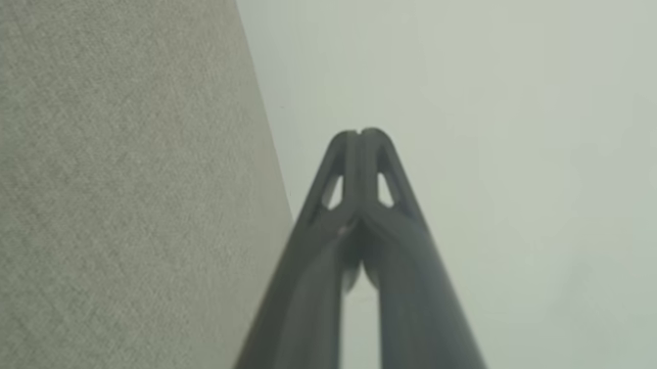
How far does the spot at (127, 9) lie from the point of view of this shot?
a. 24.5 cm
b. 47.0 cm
a.
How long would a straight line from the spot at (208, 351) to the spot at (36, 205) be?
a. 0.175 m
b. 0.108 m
a.
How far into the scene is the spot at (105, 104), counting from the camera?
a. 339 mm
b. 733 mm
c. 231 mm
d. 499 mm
c.
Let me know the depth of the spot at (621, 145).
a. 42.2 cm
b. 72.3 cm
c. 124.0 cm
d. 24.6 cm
b.
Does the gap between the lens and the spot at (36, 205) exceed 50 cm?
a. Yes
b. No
b.
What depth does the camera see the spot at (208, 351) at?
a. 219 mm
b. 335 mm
b.
